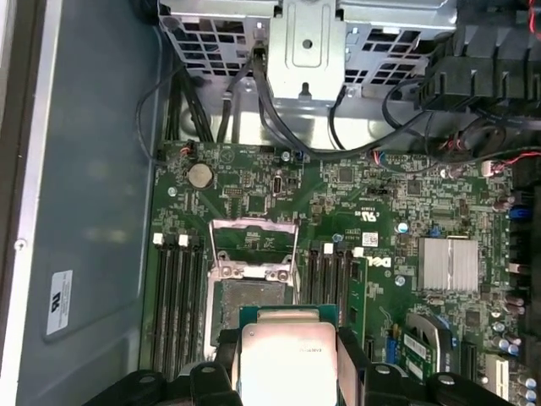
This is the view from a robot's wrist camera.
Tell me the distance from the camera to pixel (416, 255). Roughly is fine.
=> 279 mm
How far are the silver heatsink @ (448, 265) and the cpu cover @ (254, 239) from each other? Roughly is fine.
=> 157 mm
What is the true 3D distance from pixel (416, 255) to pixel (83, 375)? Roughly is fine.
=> 254 mm
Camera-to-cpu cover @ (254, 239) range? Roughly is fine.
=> 281 mm
